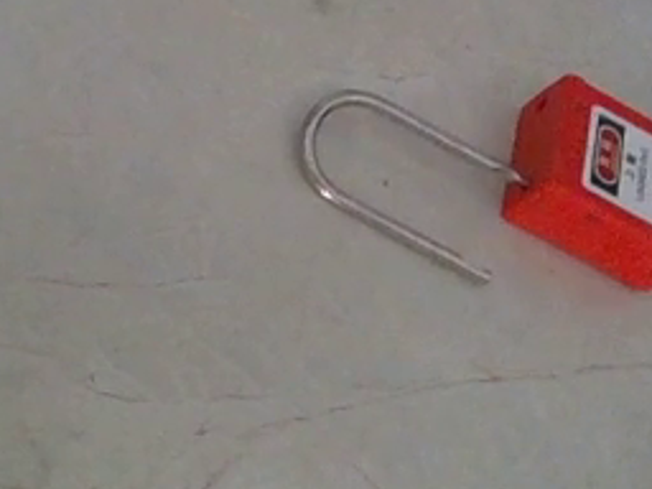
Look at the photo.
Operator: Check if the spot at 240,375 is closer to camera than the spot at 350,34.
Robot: Yes.
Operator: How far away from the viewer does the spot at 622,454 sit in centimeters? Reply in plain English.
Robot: It's roughly 25.6 centimeters from the lens.
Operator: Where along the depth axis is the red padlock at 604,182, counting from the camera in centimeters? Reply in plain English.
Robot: Somewhere near 25.8 centimeters.
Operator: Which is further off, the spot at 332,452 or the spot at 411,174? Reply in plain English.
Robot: The spot at 411,174 sits farther back.
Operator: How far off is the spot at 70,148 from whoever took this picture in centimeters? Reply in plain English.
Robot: Estimated at 21.2 centimeters.
